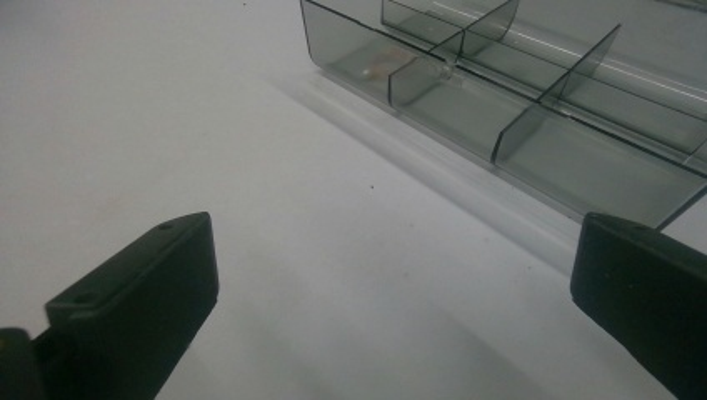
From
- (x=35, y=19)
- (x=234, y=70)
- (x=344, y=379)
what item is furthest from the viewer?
(x=35, y=19)

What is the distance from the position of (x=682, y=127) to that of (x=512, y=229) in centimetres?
11.2

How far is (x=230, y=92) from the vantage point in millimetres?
209

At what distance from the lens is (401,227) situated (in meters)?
0.15

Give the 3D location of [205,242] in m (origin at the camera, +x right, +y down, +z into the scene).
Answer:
(-0.034, 0.010, 0.084)

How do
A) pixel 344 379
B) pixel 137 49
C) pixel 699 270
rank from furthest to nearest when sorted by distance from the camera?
pixel 137 49, pixel 344 379, pixel 699 270

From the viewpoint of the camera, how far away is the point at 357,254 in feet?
0.46

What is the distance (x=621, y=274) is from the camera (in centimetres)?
7.3

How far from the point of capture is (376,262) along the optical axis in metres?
0.14

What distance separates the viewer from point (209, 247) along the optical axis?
0.09 metres

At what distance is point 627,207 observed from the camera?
4.86 inches

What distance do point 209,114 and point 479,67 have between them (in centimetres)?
15.5

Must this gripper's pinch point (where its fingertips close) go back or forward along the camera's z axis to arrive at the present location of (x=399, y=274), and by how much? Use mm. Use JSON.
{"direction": "forward", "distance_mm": 23}

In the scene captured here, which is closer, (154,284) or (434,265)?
(154,284)

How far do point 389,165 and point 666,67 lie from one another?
0.533ft

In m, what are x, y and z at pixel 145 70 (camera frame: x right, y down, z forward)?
(-0.130, -0.081, 0.226)

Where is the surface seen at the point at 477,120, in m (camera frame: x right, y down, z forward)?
(0.051, -0.032, 0.148)

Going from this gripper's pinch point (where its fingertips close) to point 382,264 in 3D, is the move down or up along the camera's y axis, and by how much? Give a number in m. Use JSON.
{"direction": "down", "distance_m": 0.018}

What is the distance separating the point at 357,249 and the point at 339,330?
0.03 metres

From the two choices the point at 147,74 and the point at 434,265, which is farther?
the point at 147,74

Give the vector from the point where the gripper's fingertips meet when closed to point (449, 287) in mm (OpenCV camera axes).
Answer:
(26, 25, 19)

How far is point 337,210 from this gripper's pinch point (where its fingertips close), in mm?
45

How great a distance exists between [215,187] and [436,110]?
10.5cm

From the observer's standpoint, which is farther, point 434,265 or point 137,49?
point 137,49

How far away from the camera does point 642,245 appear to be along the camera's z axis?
69 mm

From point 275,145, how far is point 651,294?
0.504 feet

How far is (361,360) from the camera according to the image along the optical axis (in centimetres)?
11.7
